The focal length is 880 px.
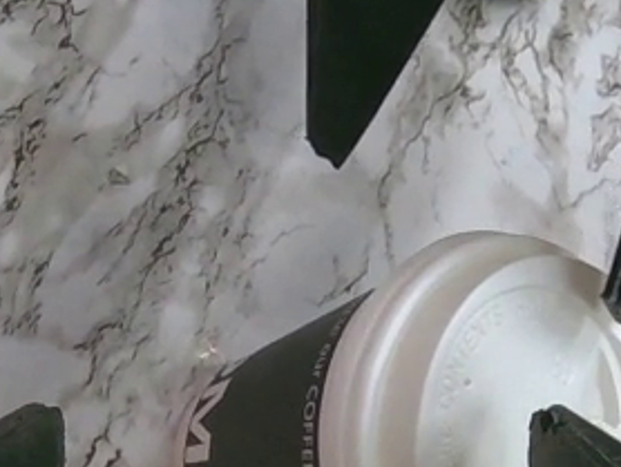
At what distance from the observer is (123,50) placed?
0.281 m

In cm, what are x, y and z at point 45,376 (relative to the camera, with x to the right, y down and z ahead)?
(-7.3, 4.0, 24.0)

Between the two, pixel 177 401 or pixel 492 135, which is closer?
pixel 177 401

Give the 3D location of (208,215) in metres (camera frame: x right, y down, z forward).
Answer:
(-0.032, -0.005, 0.282)

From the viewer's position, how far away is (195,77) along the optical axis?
0.294m

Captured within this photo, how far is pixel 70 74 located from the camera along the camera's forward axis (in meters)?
0.269

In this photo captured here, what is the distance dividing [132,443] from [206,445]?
0.030m

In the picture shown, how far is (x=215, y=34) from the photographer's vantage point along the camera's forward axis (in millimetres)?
302

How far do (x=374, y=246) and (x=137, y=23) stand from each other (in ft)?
0.360

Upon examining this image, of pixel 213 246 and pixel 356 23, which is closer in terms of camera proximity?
pixel 356 23

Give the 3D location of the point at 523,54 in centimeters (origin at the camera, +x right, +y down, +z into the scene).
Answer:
(9.4, -7.8, 39.1)

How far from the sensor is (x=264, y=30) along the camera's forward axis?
314 mm

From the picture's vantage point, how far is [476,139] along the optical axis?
0.361m

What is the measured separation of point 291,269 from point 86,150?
0.076 meters

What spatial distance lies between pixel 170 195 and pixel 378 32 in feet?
0.304

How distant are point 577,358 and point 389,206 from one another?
156mm

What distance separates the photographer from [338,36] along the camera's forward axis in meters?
0.208

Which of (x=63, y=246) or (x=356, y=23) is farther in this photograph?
(x=63, y=246)

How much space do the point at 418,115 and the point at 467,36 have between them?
5.1cm

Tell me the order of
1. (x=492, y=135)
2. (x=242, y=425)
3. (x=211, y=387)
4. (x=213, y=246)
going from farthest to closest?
(x=492, y=135) > (x=213, y=246) > (x=211, y=387) > (x=242, y=425)

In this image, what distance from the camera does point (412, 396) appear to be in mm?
155

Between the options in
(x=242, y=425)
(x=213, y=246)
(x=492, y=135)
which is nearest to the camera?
(x=242, y=425)

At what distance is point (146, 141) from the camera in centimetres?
27.7
